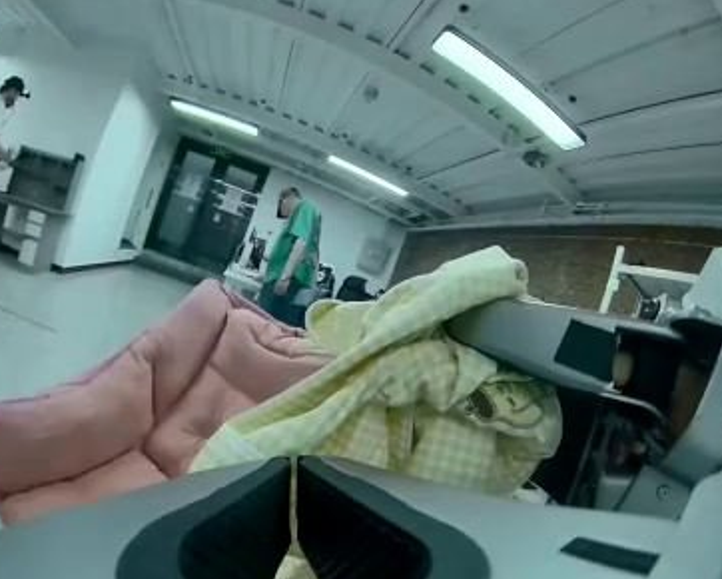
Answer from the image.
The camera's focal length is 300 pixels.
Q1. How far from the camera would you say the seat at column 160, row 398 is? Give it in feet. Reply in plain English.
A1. 2.0 ft.

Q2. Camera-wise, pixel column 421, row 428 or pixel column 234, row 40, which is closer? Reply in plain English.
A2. The nearer one is pixel column 421, row 428.

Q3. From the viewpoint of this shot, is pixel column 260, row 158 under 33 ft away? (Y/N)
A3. Y

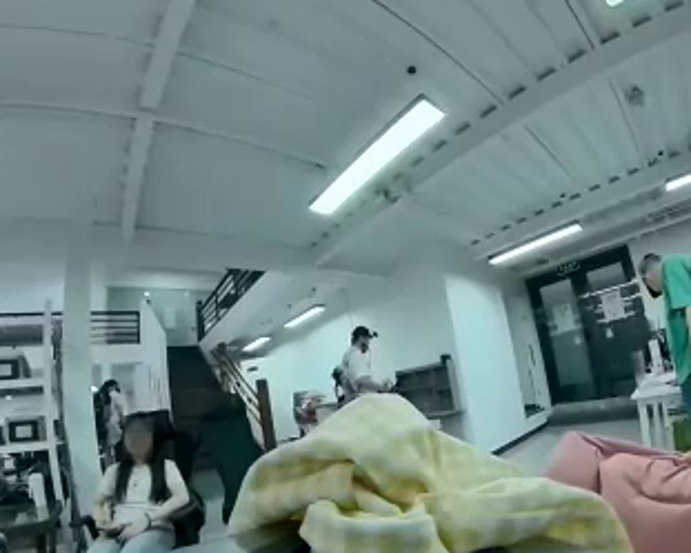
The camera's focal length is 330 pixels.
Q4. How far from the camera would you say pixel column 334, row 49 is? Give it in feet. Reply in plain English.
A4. 6.0 ft.

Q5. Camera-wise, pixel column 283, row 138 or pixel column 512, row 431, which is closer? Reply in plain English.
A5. The nearer one is pixel column 283, row 138.

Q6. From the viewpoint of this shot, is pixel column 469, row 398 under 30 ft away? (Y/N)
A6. Y

